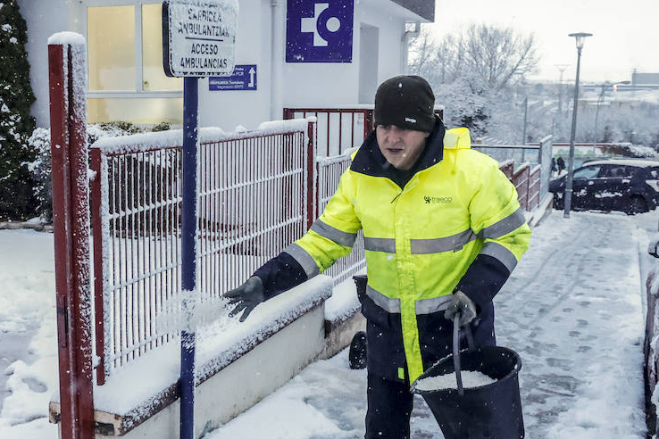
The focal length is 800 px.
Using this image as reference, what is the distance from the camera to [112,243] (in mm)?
3510

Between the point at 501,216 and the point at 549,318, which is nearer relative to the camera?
the point at 501,216

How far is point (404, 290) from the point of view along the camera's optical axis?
319 centimetres

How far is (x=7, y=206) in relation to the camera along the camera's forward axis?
9.89 metres

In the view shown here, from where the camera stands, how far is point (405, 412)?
3341mm

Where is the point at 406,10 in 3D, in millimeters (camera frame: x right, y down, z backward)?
(1314, -3657, -14465)

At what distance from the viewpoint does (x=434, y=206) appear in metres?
3.14

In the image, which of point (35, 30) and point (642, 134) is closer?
point (35, 30)

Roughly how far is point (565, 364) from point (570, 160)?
14.2 m

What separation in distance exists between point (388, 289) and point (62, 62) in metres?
1.60

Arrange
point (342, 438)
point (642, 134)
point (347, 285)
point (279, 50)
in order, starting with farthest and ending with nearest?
1. point (642, 134)
2. point (279, 50)
3. point (347, 285)
4. point (342, 438)

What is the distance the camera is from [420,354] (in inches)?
127

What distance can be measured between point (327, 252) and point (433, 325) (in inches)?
20.9

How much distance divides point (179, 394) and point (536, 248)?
994cm

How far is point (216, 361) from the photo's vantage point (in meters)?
4.19

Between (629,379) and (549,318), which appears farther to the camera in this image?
(549,318)

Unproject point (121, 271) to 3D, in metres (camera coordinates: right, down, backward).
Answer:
(-0.97, 0.24, -3.62)

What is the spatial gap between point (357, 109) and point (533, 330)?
4.30m

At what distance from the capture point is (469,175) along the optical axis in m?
3.17

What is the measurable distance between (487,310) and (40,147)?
8119 millimetres

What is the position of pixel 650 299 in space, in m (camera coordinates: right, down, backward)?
(2.22, 0.57, -5.89)

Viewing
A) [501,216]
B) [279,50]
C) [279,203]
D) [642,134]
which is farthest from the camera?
[642,134]

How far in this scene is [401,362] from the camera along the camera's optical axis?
127 inches
